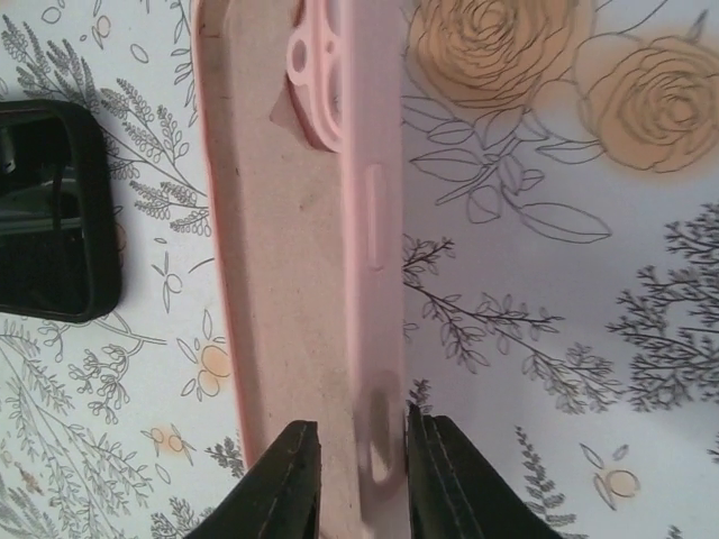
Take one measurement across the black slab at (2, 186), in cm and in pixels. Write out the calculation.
Actual span ≈ 7.9 cm
Edge pixels: (2, 102), (2, 311)
Span in pixels = 311 - 102 = 209 px
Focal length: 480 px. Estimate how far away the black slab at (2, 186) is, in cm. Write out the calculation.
Depth = focal length · actual span / span in pixels = 480 · 7.9 / 209 = 18.1 cm
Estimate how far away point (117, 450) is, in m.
0.196
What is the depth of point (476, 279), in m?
0.124
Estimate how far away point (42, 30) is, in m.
0.161
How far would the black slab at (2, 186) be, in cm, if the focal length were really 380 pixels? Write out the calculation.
Depth = focal length · actual span / span in pixels = 380 · 7.9 / 209 = 14.4 cm
